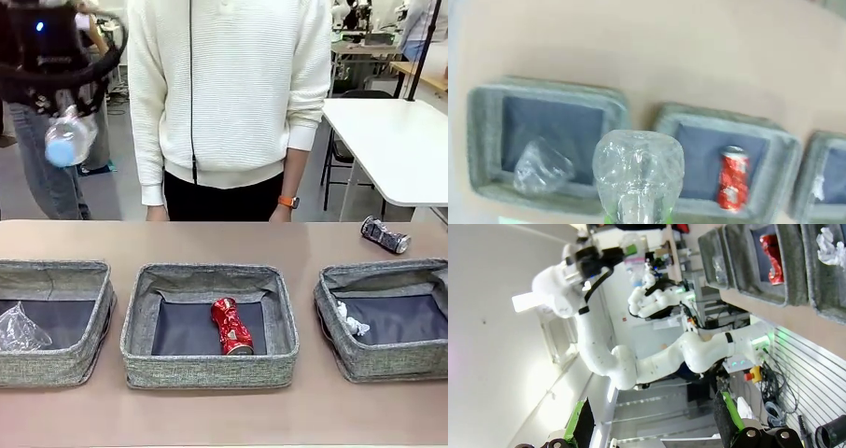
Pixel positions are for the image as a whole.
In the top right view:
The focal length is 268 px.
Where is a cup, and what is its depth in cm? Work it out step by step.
Pixel: (543, 168)
Opposite edges: (520, 156), (558, 187)
Span in pixels = √((558 − 520)² + (187 − 156)²) = 49 px
Physical span ≈ 9.5 cm
Depth = focal length × physical span ÷ span in pixels = 268 × 9.5 ÷ 49 = 52.0 cm
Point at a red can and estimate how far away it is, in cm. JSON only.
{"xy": [732, 179], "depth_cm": 48.6}
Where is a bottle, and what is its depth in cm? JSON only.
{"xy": [638, 177], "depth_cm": 11.5}
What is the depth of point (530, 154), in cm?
47.2
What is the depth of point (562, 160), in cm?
52.0
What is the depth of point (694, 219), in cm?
52.8
